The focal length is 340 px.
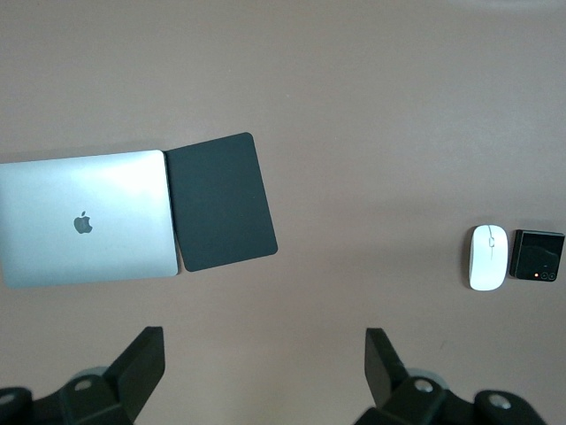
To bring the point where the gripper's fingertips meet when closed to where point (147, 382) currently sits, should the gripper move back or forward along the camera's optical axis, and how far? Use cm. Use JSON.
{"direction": "back", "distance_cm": 3.0}

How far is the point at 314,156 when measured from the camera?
56.7 centimetres

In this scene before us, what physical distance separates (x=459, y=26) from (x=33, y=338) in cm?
89.7

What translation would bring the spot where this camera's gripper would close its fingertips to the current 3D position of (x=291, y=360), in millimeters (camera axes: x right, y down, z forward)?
(20, 194, 442)

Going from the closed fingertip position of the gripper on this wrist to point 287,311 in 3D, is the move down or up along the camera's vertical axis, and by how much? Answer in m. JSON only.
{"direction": "down", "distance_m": 0.103}

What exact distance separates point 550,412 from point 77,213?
899mm

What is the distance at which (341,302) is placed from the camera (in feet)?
1.949

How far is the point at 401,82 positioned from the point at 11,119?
643 mm

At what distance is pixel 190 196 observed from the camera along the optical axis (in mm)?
571

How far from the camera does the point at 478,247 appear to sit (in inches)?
22.15

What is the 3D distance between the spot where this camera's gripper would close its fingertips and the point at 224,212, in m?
0.426

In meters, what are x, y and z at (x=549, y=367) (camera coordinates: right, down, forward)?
(0.470, 0.268, 0.606)

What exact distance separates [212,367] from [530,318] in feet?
1.863

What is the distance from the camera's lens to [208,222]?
0.576 metres

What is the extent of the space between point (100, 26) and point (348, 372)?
0.716 meters

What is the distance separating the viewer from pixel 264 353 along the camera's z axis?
0.605 m

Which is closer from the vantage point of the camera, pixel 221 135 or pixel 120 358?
pixel 120 358

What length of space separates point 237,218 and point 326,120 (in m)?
0.218

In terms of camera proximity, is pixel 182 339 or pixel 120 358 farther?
pixel 182 339

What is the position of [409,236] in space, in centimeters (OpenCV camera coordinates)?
(21.1, 3.5, 58.2)

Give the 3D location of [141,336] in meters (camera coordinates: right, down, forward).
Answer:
(-0.059, 0.048, 0.138)

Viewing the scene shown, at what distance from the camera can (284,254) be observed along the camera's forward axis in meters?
0.585

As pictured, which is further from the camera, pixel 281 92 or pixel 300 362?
pixel 300 362

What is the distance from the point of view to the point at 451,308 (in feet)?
1.955

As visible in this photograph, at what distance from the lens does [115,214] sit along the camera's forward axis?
0.567 meters
